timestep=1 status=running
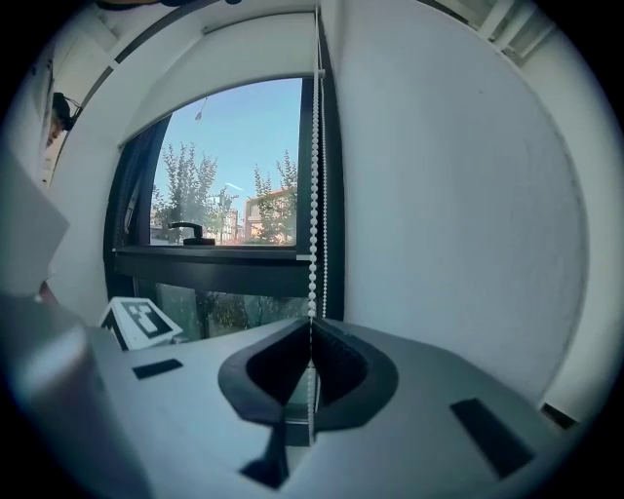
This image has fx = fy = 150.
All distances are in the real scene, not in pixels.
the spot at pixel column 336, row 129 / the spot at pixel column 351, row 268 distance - 26 centimetres
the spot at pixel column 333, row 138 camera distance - 23 centimetres
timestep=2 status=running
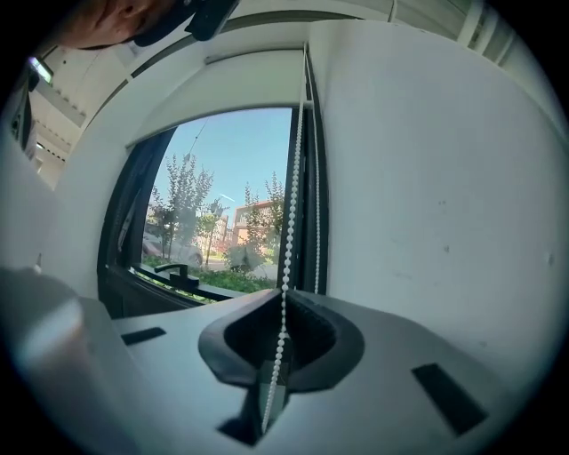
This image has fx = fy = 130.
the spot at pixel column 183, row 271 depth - 35 centimetres
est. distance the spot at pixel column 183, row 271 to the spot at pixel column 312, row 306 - 45 centimetres
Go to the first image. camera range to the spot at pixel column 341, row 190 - 23 centimetres
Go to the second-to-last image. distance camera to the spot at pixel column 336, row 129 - 23 centimetres
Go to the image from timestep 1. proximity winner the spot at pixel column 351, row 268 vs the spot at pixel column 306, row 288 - The spot at pixel column 351, row 268
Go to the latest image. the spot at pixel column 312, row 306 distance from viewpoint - 7 centimetres
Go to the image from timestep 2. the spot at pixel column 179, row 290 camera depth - 33 centimetres
